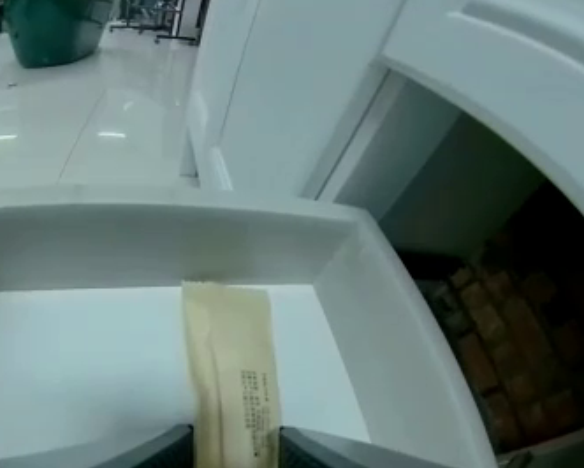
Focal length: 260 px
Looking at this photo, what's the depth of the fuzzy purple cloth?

I'd need a view that shows the fuzzy purple cloth, and this one doesn't.

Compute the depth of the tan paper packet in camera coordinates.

106 mm

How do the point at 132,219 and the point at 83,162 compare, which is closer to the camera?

the point at 132,219

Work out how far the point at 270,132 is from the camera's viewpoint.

224 mm

